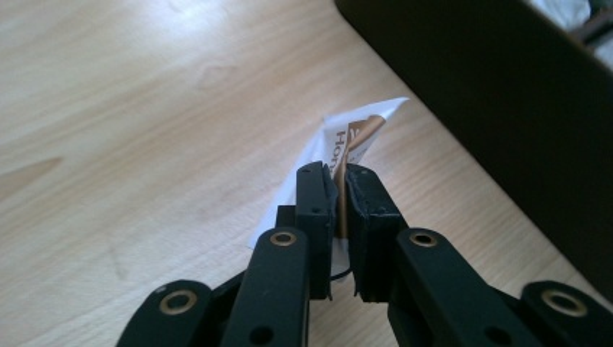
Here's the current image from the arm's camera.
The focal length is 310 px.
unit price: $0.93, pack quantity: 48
What's the range from the camera to the white-and-brown sachet at (354,140)? About 11.0 cm.
Compute the depth of the surface at (437,166) in camera coordinates. About 14.3 cm.
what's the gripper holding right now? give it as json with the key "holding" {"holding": "white and brown sachet"}
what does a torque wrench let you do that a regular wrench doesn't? it lets you tighten a bolt to a specific set torque.
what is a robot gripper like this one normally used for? grabbing and moving objects
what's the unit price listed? $0.93
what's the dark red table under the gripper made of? the table isn't dark red, it's a light tan surface with a wood-grain look.
